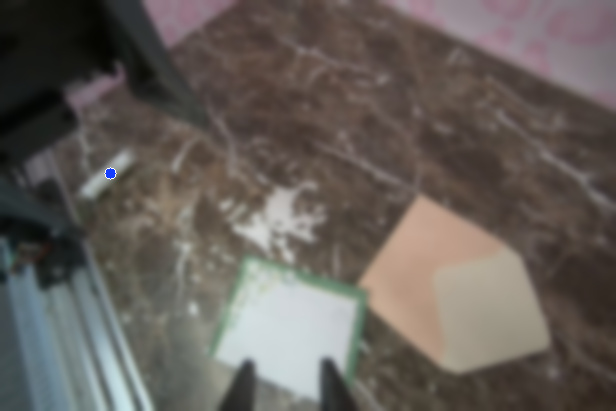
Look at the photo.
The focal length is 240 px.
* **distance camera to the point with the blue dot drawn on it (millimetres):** 407
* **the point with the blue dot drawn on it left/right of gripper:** left
